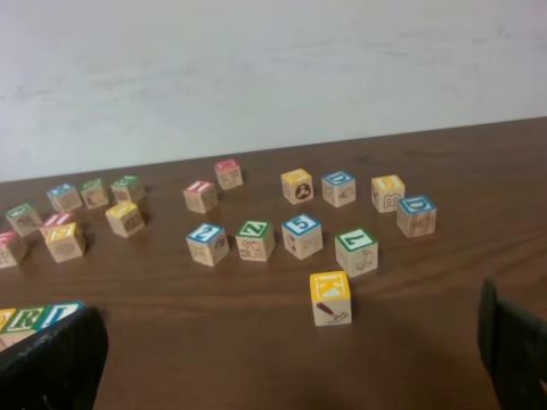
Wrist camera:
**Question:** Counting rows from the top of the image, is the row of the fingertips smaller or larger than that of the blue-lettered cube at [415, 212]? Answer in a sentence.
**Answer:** The row number is larger for the fingertips.

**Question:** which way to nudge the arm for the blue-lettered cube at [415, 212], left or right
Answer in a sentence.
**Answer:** Relative to my fingers, the blue-lettered cube at [415, 212] is on my right.

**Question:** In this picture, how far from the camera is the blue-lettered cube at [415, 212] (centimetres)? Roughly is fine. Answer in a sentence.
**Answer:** The distance from the camera to the blue-lettered cube at [415, 212] is 37 centimetres.

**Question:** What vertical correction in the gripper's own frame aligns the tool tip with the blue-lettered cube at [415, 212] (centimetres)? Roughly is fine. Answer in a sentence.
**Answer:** The up/down move of the end effector in its own frame that lines it up with the blue-lettered cube at [415, 212] is 9 centimetres down.

